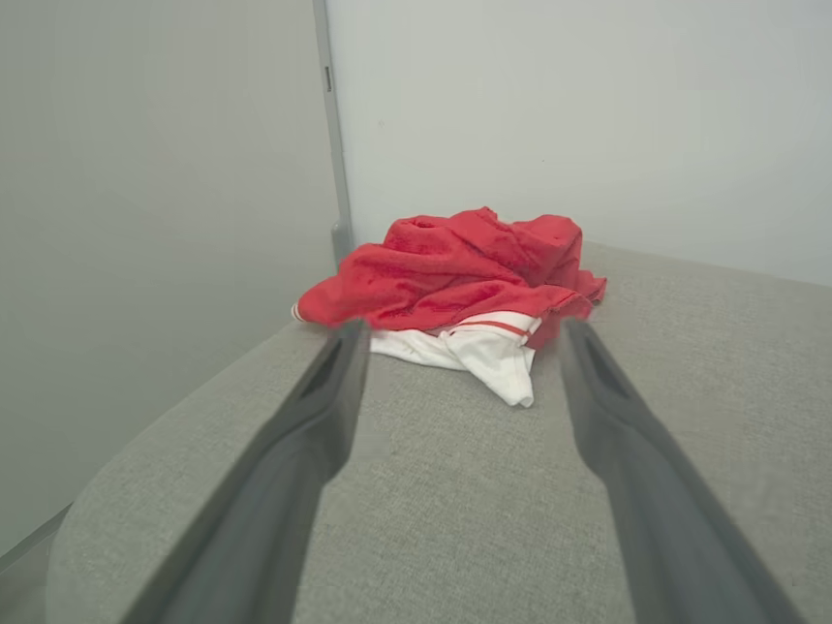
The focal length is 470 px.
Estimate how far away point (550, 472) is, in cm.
25.8
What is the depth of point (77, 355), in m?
0.573
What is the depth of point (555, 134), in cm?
70.9
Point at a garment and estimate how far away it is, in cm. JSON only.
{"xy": [467, 287], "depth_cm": 34.1}
